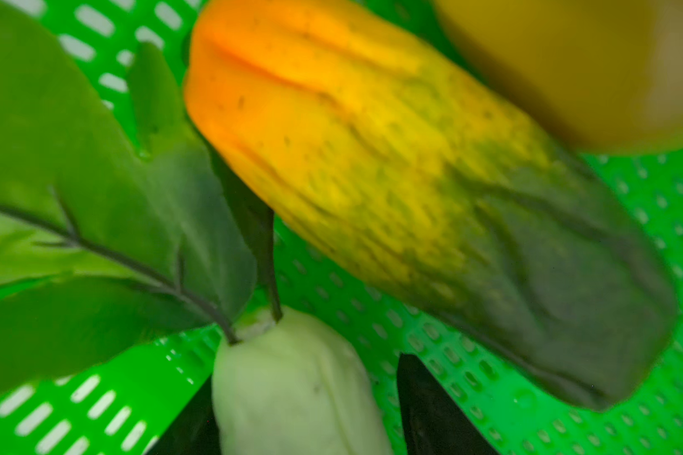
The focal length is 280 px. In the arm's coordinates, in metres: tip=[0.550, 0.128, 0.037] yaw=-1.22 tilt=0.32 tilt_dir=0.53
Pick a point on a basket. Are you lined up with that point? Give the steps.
Basket: pixel (506, 415)
Spot straight below the gripper: (315, 342)
Gap right in the picture ≈ 0.074 m
Gap up in the picture ≈ -0.027 m
Picture right, in the arm's axes = (cos(yaw), sin(yaw)) = (cos(-1.22), sin(-1.22)) = (0.344, -0.939)
Picture up, in the arm's axes = (-sin(yaw), cos(yaw)) = (0.939, 0.344)
Move = gap right · picture right + gap up · picture up = 0.074 · (0.344, -0.939) + (-0.027) · (0.939, 0.344) = (0.000, -0.079) m
New position = tip + move = (0.550, 0.128) + (0.000, -0.079) = (0.550, 0.049) m
Length of the move = √(0.000² + (-0.079)²) = 0.079 m
Lined up (within 0.02 m)? 0.079 ≥ 0.02, so no
